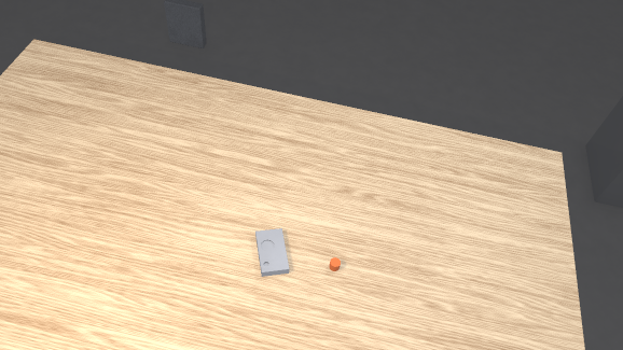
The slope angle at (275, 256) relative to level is 1 degree.
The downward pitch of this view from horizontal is 50 degrees.
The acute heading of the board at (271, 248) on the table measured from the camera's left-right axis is 79 degrees.
